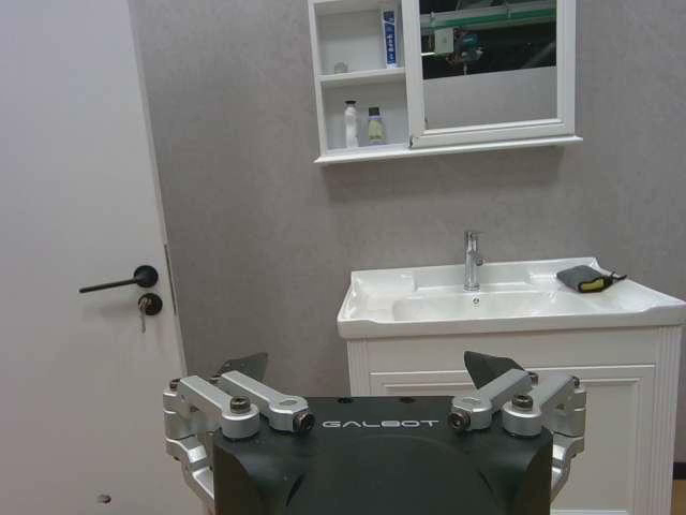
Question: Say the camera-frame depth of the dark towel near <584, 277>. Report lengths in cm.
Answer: roughly 122.3 cm

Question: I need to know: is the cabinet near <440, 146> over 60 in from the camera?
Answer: no

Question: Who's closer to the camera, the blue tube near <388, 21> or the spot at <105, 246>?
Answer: the spot at <105, 246>

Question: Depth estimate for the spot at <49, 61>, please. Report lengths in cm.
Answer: roughly 86.3 cm

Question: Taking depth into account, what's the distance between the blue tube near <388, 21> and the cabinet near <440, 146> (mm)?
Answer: roughly 407 mm

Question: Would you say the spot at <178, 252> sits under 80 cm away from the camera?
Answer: no

